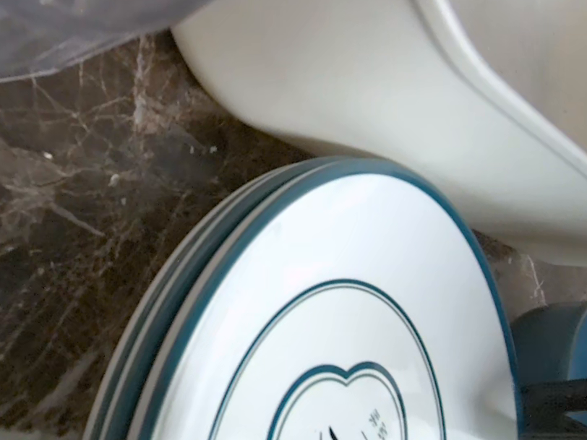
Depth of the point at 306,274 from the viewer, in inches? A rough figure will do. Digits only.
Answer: 6
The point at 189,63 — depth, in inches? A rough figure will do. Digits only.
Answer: 6
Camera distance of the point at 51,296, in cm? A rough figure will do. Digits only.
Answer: 11
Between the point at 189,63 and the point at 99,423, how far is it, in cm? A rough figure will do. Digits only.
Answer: 10
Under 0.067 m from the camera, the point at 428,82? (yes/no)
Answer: No
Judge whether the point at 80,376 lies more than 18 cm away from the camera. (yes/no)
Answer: No
